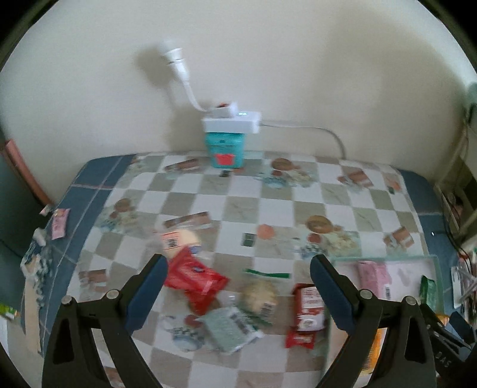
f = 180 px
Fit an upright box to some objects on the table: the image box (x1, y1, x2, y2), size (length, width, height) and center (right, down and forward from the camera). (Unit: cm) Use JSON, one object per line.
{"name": "red snack package", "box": [285, 328, 316, 349], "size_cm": [4.4, 2.8, 1.7], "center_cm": [8.6, 19.8, 18.2]}

